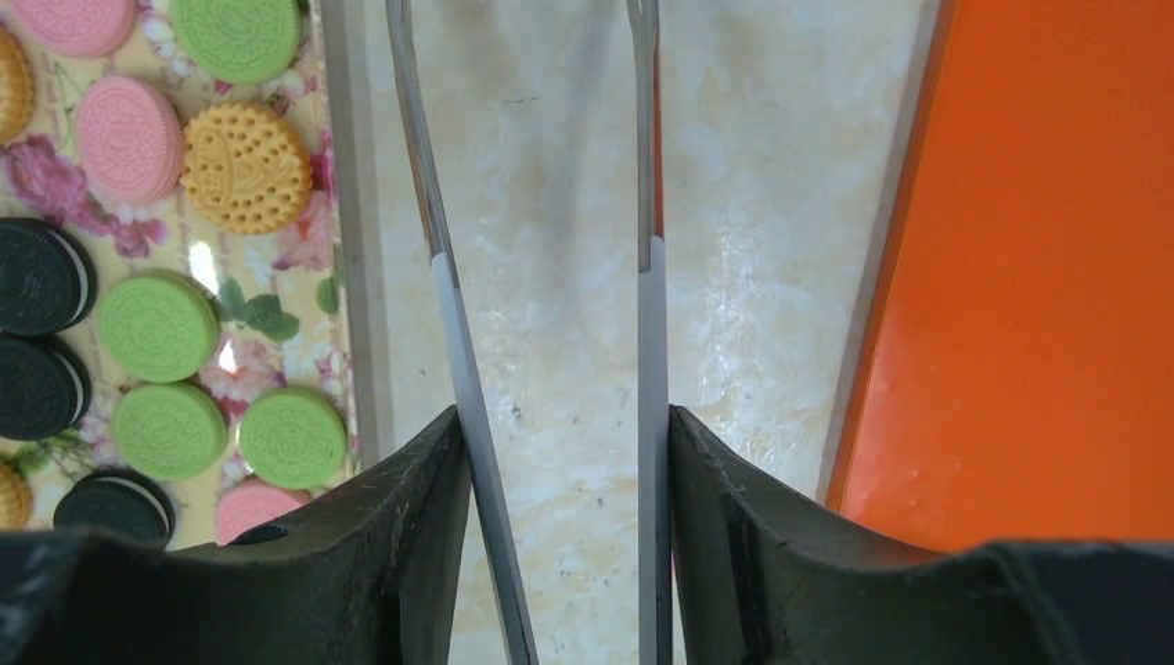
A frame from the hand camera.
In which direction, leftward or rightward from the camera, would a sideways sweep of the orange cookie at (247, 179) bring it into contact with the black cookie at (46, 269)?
leftward

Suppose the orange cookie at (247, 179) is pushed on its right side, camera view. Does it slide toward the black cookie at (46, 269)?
yes

